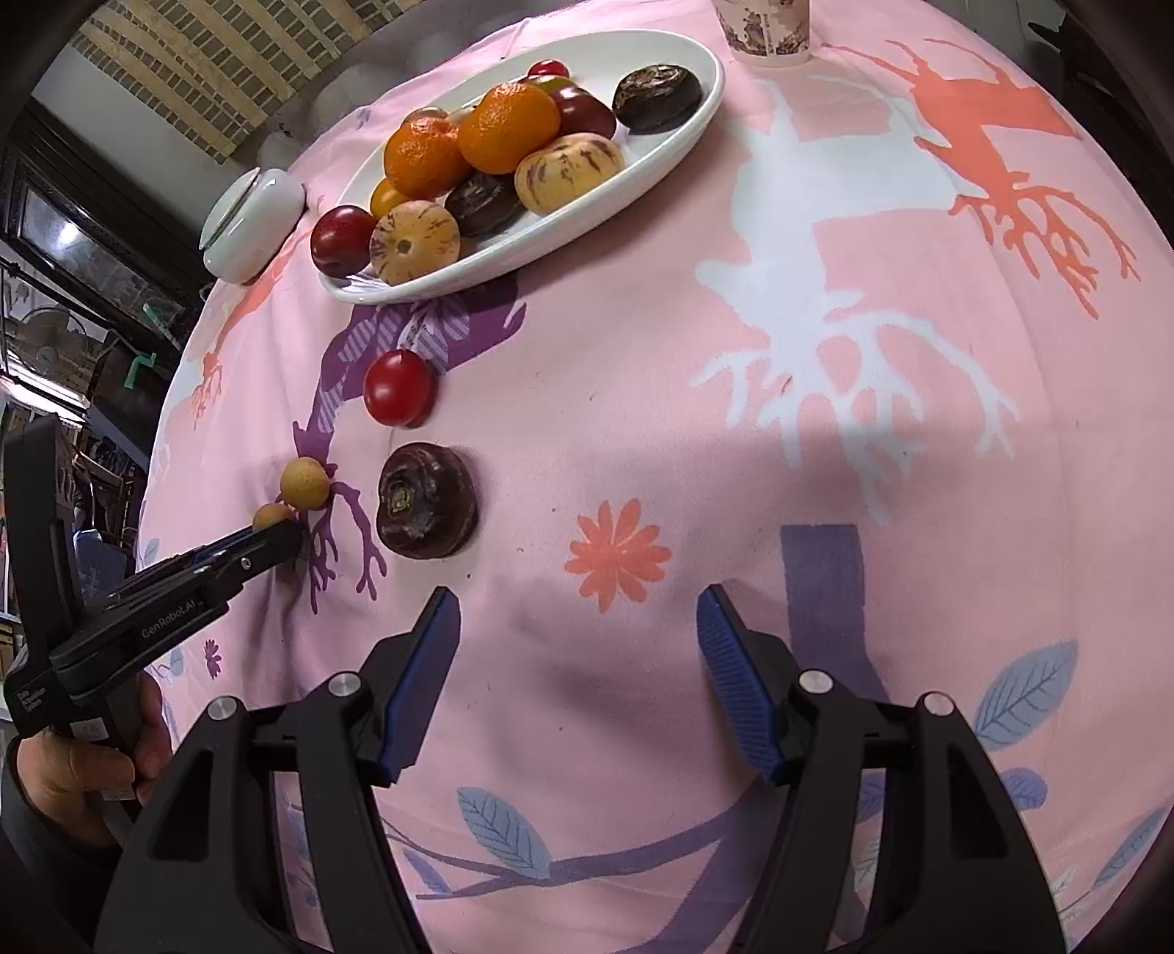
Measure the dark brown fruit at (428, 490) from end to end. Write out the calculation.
Actual span ≈ 4.1 cm
Edge pixels: (424, 559), (432, 444)
Apparent span = √((432 − 424)² + (559 − 444)²) = 115 px
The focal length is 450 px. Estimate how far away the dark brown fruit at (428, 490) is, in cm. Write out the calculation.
Depth = focal length × actual span / apparent span = 450 × 4.1 / 115 = 16.0 cm
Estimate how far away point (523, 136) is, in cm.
14.3
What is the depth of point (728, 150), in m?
0.159
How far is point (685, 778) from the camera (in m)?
0.110
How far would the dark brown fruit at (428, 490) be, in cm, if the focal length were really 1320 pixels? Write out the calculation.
Depth = focal length × actual span / apparent span = 1320 × 4.1 / 115 = 47.1 cm
